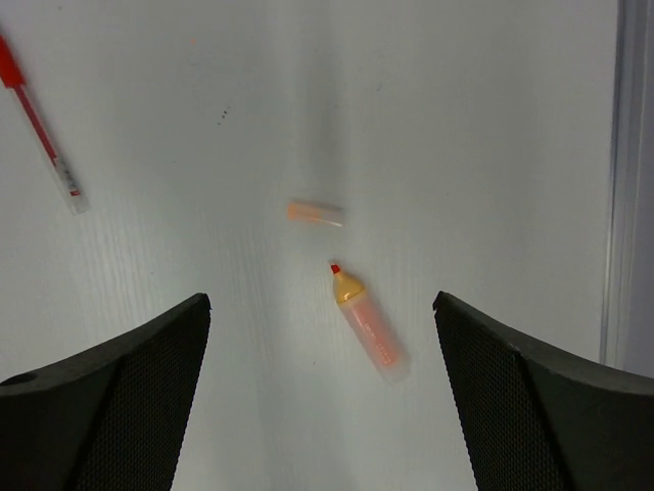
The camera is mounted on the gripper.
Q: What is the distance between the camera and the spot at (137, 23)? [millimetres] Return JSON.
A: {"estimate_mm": 244}
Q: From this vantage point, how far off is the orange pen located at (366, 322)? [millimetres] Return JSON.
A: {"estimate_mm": 297}
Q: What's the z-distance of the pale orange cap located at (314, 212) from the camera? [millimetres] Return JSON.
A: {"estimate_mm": 280}
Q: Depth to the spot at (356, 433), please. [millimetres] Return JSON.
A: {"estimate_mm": 317}
